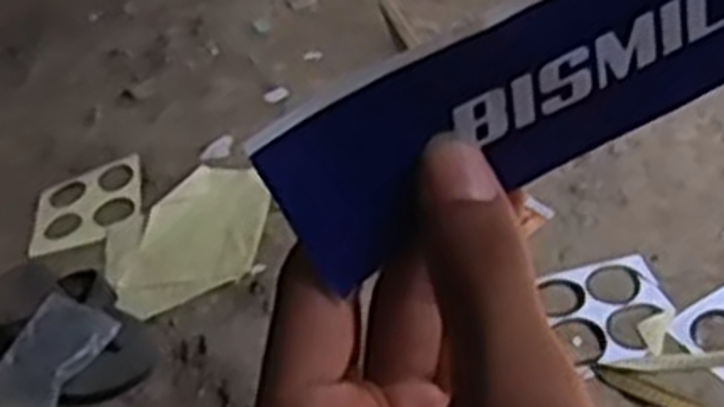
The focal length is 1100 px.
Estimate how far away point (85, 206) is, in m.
1.337
